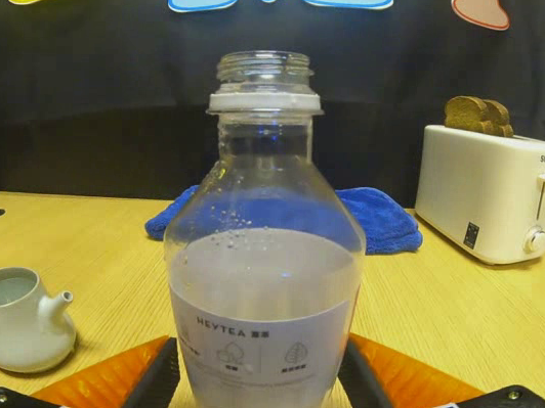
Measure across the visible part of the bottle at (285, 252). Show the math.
Actual span: about 5.8 cm
Edge pixels: (168, 272), (364, 240)
Span in pixels = sqrt((364 - 168)^2 + (272 - 240)^2) = 199 px
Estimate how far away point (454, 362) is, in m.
0.164
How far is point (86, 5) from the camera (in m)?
0.405
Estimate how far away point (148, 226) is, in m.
0.383
